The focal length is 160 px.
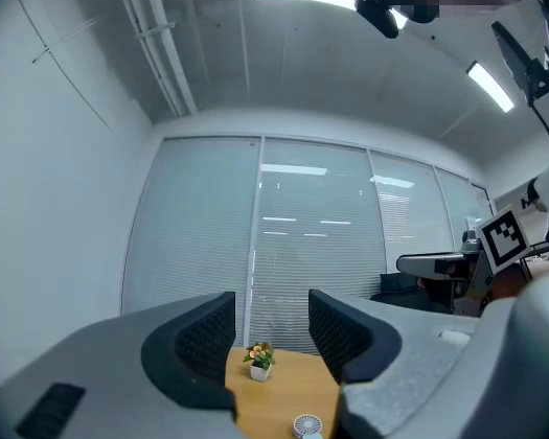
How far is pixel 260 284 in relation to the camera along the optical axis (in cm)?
108.3

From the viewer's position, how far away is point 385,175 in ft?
4.642

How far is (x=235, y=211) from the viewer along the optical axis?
123.3cm

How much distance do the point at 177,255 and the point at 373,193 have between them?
179.2cm

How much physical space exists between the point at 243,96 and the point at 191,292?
2193 mm

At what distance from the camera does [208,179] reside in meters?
1.309

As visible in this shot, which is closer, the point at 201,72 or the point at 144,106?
the point at 144,106

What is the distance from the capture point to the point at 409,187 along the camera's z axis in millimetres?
1393

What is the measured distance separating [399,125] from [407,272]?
8.555 feet

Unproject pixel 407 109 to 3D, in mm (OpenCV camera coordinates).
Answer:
(2270, -1836, 1842)

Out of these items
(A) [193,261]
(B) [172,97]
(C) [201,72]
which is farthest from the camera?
(C) [201,72]

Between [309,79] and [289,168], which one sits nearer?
[289,168]

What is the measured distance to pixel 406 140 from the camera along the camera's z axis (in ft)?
5.287

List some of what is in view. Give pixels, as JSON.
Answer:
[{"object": "fan", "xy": [306, 435]}]

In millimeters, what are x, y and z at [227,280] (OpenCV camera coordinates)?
(-336, 443, 1079)

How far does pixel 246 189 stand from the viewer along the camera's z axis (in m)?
1.294

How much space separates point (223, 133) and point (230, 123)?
16.5cm

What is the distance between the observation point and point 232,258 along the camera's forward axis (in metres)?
1.128
